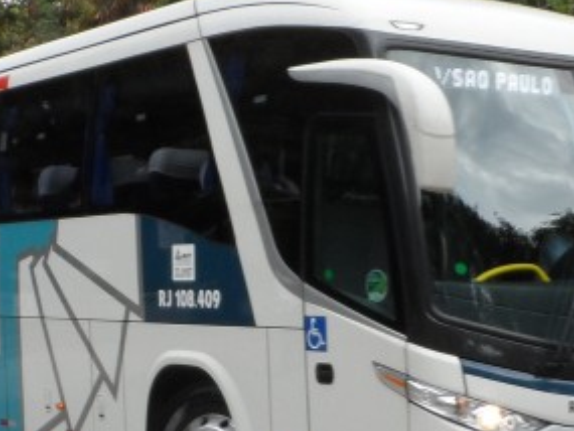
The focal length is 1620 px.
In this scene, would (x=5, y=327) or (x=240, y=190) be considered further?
(x=5, y=327)

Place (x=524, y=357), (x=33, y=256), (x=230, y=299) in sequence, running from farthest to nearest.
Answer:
(x=33, y=256), (x=230, y=299), (x=524, y=357)

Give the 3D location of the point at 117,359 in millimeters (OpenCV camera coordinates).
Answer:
(-1140, 972, 10945)

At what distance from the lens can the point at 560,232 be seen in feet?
27.9

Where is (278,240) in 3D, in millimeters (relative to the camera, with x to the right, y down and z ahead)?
(-46, 144, 9268)

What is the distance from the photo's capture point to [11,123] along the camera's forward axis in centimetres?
1253

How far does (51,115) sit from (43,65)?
45 cm

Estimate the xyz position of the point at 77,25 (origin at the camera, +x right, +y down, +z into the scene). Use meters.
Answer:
(-3.14, -2.85, 24.56)

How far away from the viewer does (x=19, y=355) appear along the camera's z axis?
40.6 ft

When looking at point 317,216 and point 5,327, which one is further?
point 5,327

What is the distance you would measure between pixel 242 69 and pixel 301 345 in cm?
176

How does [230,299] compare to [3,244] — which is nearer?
[230,299]

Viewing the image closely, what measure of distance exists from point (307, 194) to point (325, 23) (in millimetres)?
957

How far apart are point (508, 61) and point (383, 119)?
89 cm

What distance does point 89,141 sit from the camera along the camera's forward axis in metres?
11.3

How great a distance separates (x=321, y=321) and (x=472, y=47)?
5.67 ft

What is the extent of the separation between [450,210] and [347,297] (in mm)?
785

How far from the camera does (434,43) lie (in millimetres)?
8862

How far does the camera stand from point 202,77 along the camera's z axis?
10041mm

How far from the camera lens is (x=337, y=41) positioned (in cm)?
893

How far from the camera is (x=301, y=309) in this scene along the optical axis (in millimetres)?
9070

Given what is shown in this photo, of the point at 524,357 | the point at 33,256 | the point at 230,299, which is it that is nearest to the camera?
the point at 524,357

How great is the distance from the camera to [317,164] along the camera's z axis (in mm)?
9031
